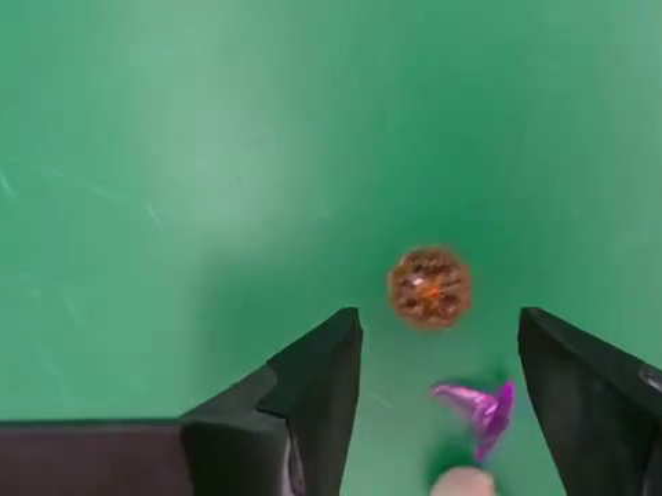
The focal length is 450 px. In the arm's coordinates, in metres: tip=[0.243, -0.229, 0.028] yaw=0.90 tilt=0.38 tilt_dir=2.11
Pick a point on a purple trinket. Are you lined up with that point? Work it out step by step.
Purple trinket: at (482, 411)
Spot straight below the gripper: (433, 324)
Offset right in the image ≈ 0.014 m
Offset up in the image ≈ -0.024 m
Image right, in the arm's axes = (cos(yaw), sin(yaw)) = (cos(0.90), sin(0.90)) = (0.622, 0.783)
Image up, in the arm's axes = (-sin(yaw), cos(yaw)) = (-0.783, 0.622)
Move = offset right × image right + offset up × image up = 0.014 × (0.622, 0.783) + (-0.024) × (-0.783, 0.622) = (0.028, -0.004) m
Target = tip + move = (0.243, -0.229) + (0.028, -0.004) = (0.271, -0.233) m
Length of the move = √(0.028² + (-0.004)²) = 0.028 m
Lined up (within 0.02 m)? 0.028 ≥ 0.02, so no
